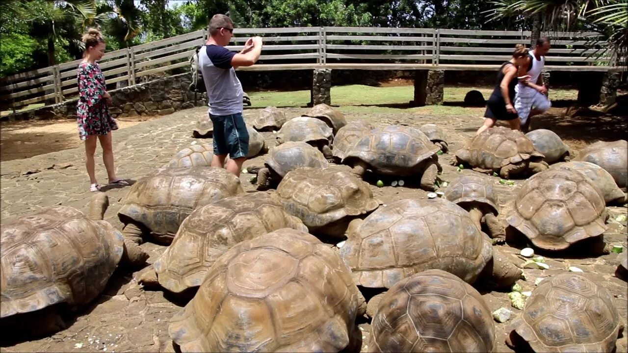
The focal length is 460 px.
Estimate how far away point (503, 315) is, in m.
3.73
